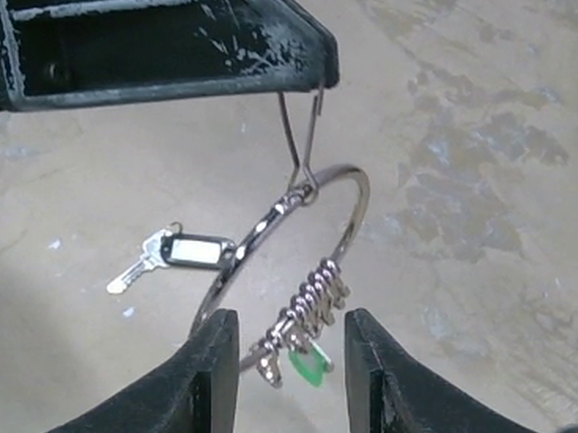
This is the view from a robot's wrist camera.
how far ahead along the gripper direction is the silver key at (150, 262)
The forward offset of the silver key at (150, 262) from the gripper's fingertips along the approach axis is 6.2 inches.
Looking at the image, how far left or right of the fingertips is the silver key at (150, 262)?
The lateral move that lines the hand up with the silver key at (150, 262) is 3.5 inches to the left.
